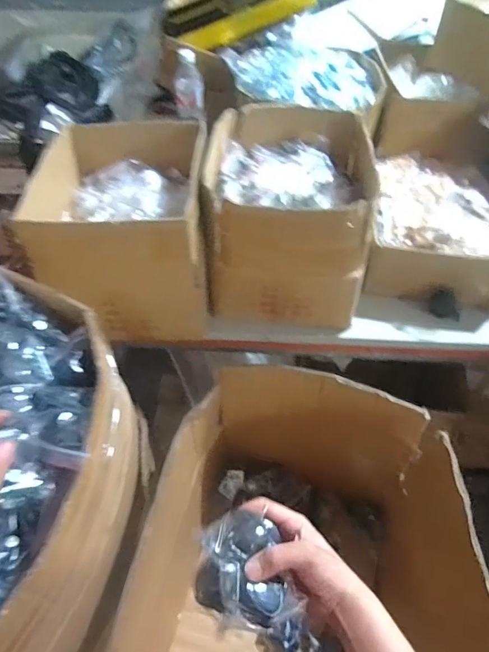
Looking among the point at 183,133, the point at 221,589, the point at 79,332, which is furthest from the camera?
the point at 183,133

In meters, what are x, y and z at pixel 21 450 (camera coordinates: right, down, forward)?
(-0.203, 0.114, 0.397)

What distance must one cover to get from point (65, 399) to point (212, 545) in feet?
0.681

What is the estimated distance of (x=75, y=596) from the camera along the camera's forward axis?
46.5cm

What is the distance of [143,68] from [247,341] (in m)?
1.007

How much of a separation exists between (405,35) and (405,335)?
793mm

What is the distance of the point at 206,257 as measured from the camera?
69.6 centimetres

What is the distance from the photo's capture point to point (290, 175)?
78.2 cm

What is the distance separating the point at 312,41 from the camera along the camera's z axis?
3.556ft

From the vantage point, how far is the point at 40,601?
384mm

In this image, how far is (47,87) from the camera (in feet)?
4.125

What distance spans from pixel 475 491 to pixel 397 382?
2.131 feet

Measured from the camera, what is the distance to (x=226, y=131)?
2.643 feet

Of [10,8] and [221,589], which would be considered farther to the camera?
[10,8]

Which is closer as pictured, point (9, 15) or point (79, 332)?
point (79, 332)

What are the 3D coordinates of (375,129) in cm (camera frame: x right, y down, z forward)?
(27.4, -41.0, 91.4)

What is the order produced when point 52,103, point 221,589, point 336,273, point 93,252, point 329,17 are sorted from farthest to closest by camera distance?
point 52,103, point 329,17, point 336,273, point 93,252, point 221,589

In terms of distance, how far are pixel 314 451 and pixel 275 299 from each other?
16.42 inches

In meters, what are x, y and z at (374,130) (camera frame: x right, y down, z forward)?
(0.271, -0.408, 0.910)

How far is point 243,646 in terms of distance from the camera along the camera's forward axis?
0.826 meters

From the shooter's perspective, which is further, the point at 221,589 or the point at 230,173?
the point at 230,173

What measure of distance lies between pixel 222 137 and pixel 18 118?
789mm

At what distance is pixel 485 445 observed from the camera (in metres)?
1.333
